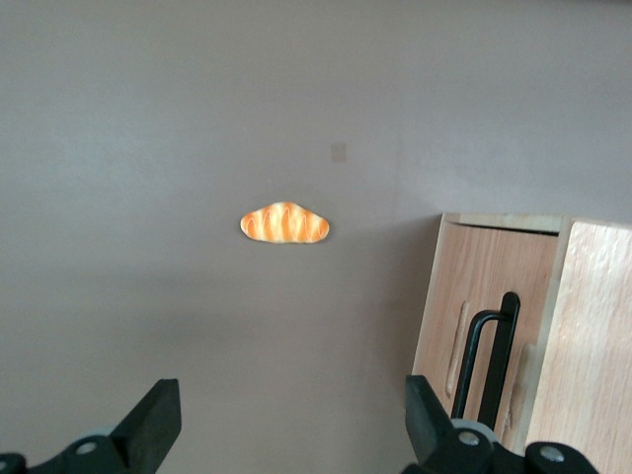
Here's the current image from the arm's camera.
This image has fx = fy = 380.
Question: What width must the gripper clear to close on the roll at <284, 224> in cm? Digits only.
Answer: 6.3

Question: farther from camera: the long black handle at <497, 351> or the roll at <284, 224>?
Answer: roll

Question: Measure longest side of the roll at <284, 224>. Answer in cm. Digits only.
Answer: 13.5

Question: Distance, the roll at <284, 224> to the long black handle at <497, 351> in cm? Digits only.
Answer: 33.5

